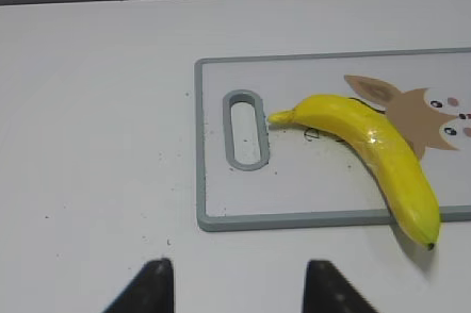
### How far is the board seen at column 312, row 209 from where the fingertips are?
About 0.329 metres

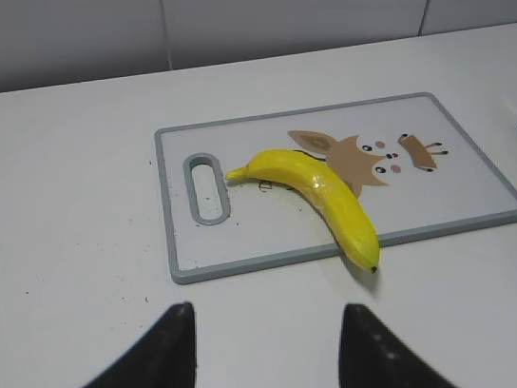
### How far is the board seen at column 239, row 246 from where the fingertips are?
About 0.329 metres

